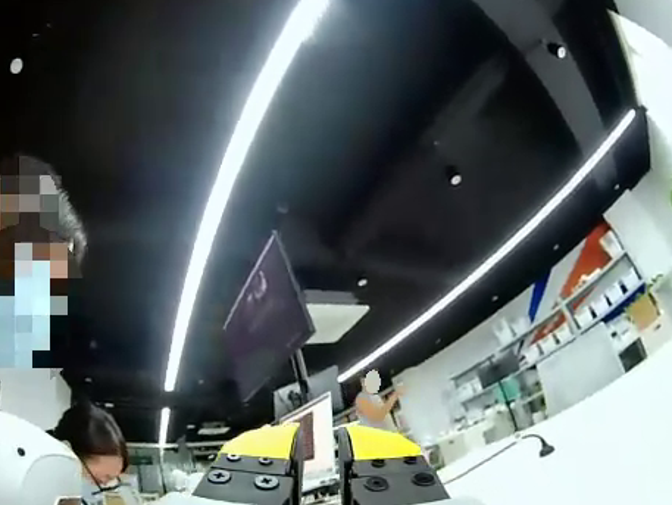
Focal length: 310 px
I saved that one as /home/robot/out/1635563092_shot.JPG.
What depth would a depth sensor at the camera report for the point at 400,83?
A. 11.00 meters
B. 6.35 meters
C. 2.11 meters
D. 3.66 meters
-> C.
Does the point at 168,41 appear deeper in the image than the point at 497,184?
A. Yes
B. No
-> B.
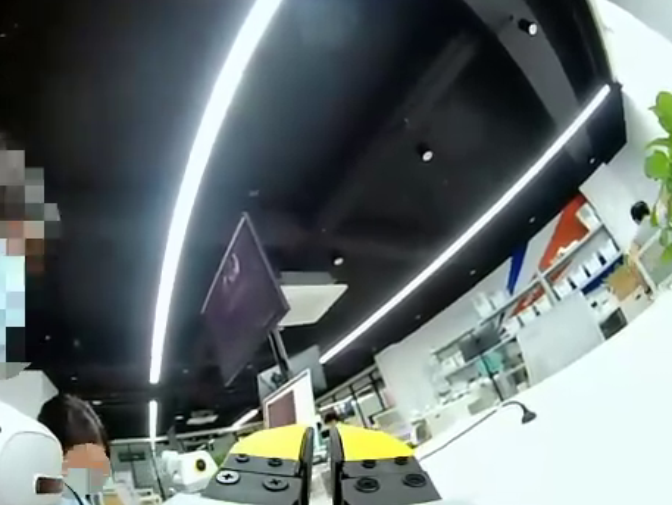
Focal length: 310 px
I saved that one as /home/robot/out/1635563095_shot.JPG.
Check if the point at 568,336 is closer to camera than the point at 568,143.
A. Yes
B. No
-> A.
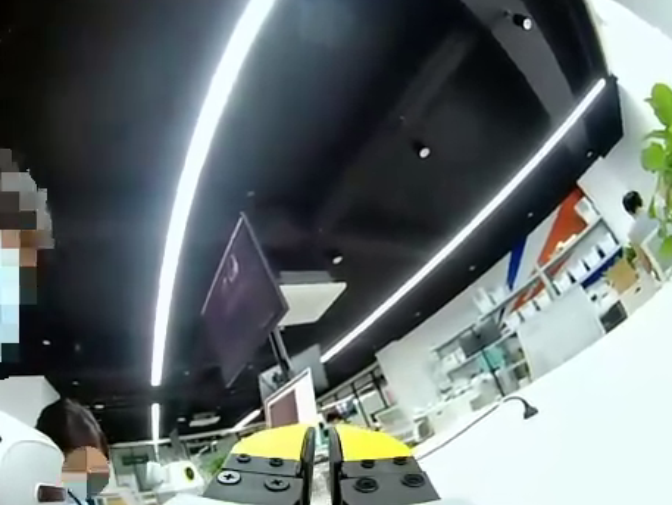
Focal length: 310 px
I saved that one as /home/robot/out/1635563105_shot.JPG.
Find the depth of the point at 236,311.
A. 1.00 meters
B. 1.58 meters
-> A.
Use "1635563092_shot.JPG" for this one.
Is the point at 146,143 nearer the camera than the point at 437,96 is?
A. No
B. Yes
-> B.
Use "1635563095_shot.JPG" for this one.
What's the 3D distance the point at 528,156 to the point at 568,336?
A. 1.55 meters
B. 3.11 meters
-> B.
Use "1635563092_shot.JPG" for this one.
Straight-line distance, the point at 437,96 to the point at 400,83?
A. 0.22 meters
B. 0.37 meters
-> B.
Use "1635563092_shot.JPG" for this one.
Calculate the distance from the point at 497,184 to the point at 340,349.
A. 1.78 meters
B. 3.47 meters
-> B.
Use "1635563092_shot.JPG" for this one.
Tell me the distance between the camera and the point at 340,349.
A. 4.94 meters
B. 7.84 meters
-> A.
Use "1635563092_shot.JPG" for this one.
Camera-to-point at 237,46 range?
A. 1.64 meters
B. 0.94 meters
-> A.
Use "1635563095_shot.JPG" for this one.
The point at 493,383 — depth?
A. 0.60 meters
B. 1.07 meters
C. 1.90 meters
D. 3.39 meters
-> D.
